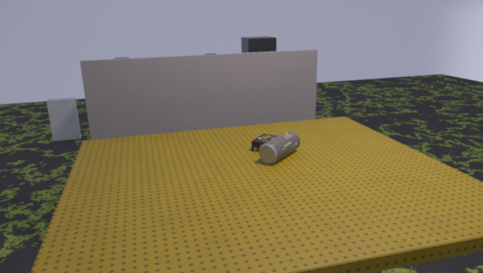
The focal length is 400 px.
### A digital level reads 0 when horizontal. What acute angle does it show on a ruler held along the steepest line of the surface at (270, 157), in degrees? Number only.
90

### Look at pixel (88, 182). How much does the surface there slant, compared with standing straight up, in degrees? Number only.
90

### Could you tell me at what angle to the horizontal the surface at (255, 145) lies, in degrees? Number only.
90

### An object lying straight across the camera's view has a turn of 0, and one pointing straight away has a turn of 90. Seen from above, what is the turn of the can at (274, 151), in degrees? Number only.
56

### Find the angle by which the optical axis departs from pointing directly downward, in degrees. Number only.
73

